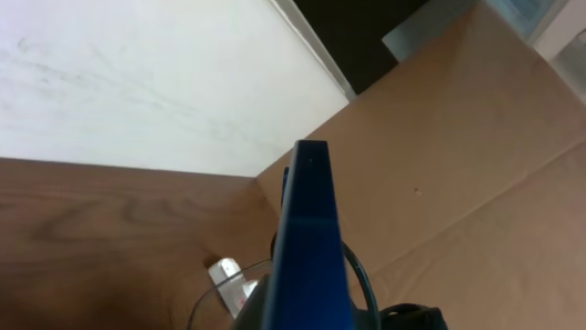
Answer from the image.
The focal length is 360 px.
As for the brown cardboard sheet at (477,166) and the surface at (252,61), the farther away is the brown cardboard sheet at (477,166).
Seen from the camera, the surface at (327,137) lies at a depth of 101.1 cm.
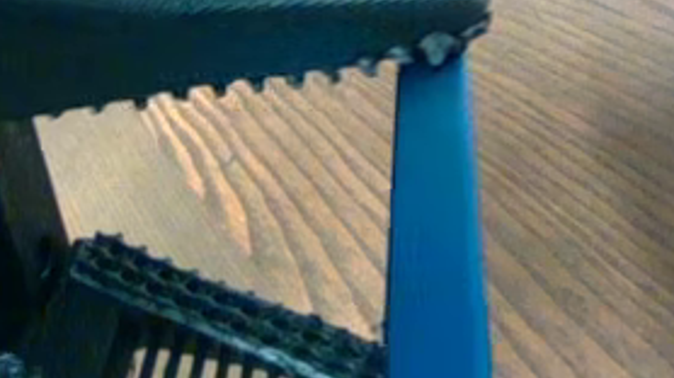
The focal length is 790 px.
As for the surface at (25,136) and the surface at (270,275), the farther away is the surface at (270,275).
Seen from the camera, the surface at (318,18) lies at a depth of 7.3 cm.
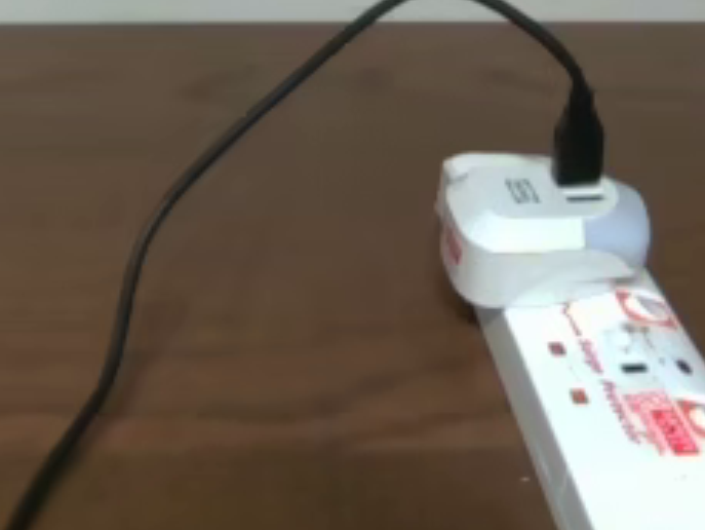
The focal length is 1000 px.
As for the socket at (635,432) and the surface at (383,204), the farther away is the surface at (383,204).
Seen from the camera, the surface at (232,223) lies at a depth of 42.9 cm.
